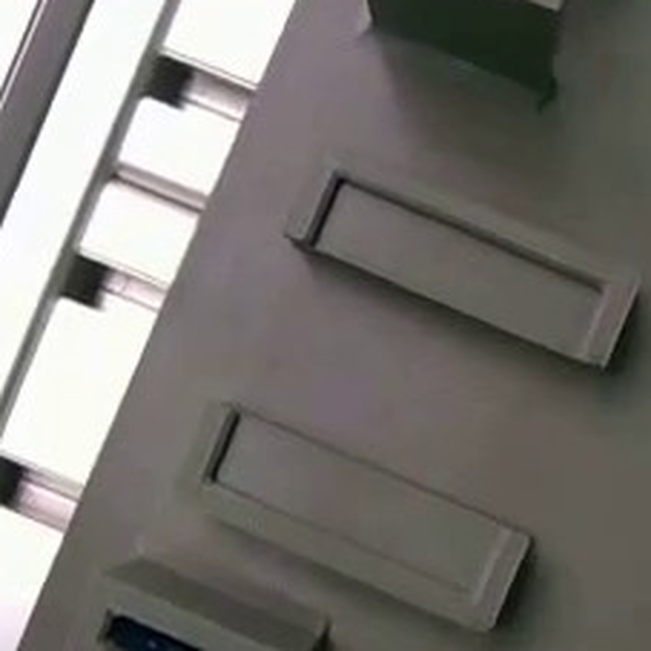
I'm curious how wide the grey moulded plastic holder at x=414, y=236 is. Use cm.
1.7 centimeters
